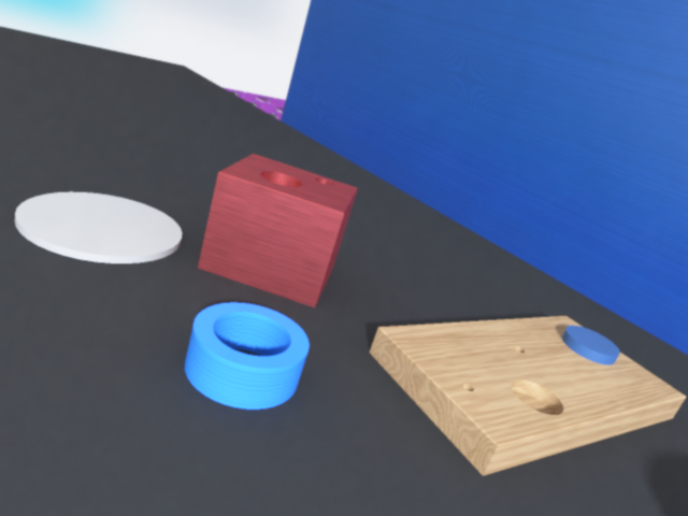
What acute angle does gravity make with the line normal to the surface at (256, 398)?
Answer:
90 deg
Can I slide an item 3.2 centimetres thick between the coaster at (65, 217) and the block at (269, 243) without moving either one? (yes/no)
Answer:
no
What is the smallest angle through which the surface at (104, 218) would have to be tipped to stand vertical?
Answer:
90 deg
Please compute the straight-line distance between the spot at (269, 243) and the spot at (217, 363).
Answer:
10.0 centimetres
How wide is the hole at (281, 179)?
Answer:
2.4 centimetres
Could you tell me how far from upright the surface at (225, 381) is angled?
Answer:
0 deg
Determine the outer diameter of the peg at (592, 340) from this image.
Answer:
3.1 centimetres
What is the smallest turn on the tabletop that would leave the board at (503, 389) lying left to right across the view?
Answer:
32 deg
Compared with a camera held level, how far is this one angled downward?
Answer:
21 deg
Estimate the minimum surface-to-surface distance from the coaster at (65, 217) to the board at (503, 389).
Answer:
12.4 centimetres
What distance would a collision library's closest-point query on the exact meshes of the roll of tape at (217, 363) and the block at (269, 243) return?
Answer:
5.2 centimetres
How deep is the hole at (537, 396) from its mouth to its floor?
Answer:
0.7 centimetres
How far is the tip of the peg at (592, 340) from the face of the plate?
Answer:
0.6 centimetres
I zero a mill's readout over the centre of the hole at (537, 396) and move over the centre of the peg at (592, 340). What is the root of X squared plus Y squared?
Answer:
8.7 centimetres
